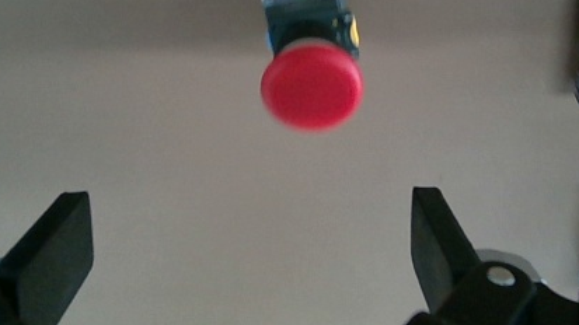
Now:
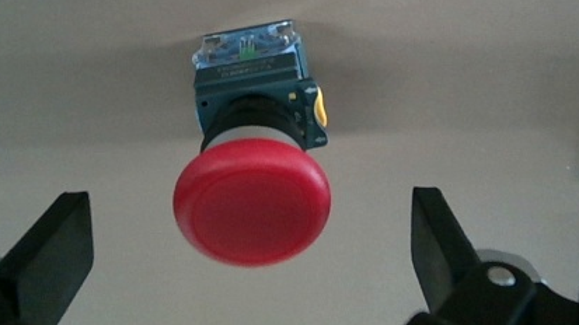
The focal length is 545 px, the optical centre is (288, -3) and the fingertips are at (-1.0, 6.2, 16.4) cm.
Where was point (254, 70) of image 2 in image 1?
[307, 5]
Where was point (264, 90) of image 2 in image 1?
[315, 17]
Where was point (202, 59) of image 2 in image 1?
out of view
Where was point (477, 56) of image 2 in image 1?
out of view
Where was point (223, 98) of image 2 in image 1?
[287, 23]
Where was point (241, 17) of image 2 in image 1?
out of view
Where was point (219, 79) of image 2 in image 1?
[283, 10]
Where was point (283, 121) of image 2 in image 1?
[330, 37]
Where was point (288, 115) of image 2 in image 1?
[332, 34]
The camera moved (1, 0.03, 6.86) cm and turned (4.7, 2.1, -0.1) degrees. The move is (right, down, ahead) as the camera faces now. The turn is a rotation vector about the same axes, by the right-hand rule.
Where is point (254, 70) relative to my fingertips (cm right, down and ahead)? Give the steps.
Same point in image 1: (307, 5)
Lens distortion: small
Without the rotation = (307, 5) rotated by (-4.7, -2.1, 0.1) degrees = (287, 50)
Disparity in x = 287 - 254 = 33 px
Pixels from centre = 287 - 288 = -1 px
Depth = (focal length * move right - pixels from centre * move ahead) / disparity = (545 * 1 - (-1) * 6.86) / 33 = (545 - (-6.86)) / 33 = 551.86 / 33 = 16.7 cm
Right of the camera = (x - centre x) * depth / focal length = (254 - 288) * 16.7 / 545 = -1.0 cm
Down from the camera = (y - centre y) * depth / focal length = (70 - (-3)) * 16.7 / 545 = 2.2 cm
From the fingertips = (right, down, depth) - fingertips = (-1.0, 2.2, 16.7) - (-1.0, 6.2, 16.4) = (0.0, -4.0, 0.3) cm
Between the fingers? no
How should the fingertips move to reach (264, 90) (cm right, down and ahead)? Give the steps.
Same point in image 1: (315, 17)
Lens distortion: small
Without the rotation = (315, 17) rotated by (-4.7, -2.1, 0.1) degrees = (295, 62)
Disparity in x = 295 - 264 = 31 px
Pixels from centre = 295 - 288 = 7 px
Depth = (focal length * move right - pixels from centre * move ahead) / disparity = (545 * 1 - 7 * 6.86) / 31 = (545 - 48.02) / 31 = 496.98 / 31 = 16.0 cm
Right of the camera = (x - centre x) * depth / focal length = (264 - 288) * 16.0 / 545 = -0.7 cm
Down from the camera = (y - centre y) * depth / focal length = (90 - (-3)) * 16.0 / 545 = 2.7 cm
From the fingertips = (right, down, depth) - fingertips = (-0.7, 2.7, 16.0) - (-1.0, 6.2, 16.4) = (0.3, -3.5, -0.4) cm
Between the fingers? no
